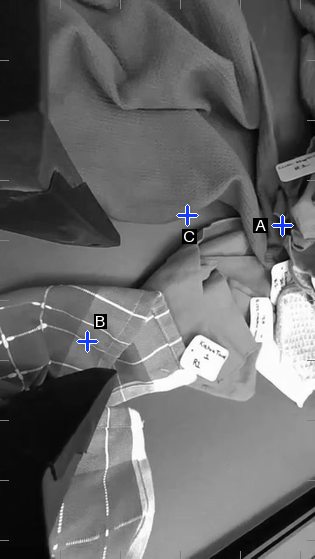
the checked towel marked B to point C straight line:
15.0cm
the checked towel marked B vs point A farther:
Point A
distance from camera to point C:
27.5cm
